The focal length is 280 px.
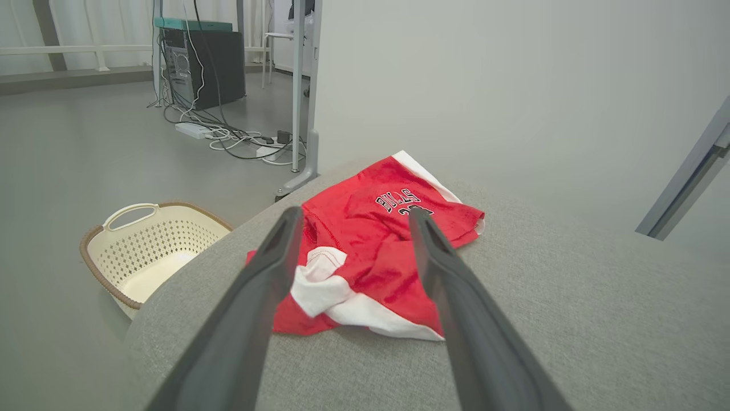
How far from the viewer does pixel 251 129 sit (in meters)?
1.661

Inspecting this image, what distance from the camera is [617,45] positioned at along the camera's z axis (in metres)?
0.546

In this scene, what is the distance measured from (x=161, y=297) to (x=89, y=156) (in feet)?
5.111

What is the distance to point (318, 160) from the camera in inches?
42.61

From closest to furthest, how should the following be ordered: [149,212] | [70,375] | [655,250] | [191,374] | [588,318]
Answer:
1. [191,374]
2. [588,318]
3. [655,250]
4. [70,375]
5. [149,212]

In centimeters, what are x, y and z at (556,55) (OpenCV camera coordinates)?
(43.6, -32.1, 60.4)

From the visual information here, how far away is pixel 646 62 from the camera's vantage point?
0.533 meters

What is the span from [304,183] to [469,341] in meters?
1.062

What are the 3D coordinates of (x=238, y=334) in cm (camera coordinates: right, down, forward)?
(-2.7, 3.0, 6.0)

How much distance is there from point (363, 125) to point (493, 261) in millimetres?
705

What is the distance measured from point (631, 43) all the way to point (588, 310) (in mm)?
610

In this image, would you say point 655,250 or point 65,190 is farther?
point 65,190

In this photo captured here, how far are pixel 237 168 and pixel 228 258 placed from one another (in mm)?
1110

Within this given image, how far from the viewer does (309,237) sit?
29.1 centimetres

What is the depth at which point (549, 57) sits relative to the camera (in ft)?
2.007

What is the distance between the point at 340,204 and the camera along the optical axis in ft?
1.135

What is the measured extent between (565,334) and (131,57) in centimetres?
330.7

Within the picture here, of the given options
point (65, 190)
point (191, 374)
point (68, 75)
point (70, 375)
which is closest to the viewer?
point (191, 374)

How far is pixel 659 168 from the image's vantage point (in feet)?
1.933

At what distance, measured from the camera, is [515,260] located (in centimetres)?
30.7

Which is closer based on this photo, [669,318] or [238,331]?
[238,331]

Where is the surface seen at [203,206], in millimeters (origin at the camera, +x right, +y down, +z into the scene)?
(-589, 30, 1023)

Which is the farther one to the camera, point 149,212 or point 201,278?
point 149,212
